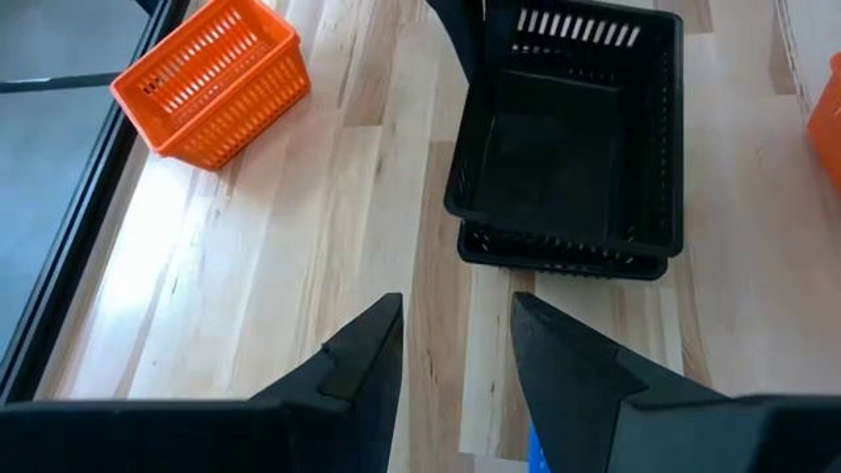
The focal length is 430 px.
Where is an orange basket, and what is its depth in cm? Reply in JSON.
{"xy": [231, 50], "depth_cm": 42.9}
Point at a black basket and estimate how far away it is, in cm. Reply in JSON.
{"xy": [568, 170], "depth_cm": 30.9}
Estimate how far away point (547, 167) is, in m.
0.312
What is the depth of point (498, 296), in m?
0.297
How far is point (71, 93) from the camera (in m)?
1.961
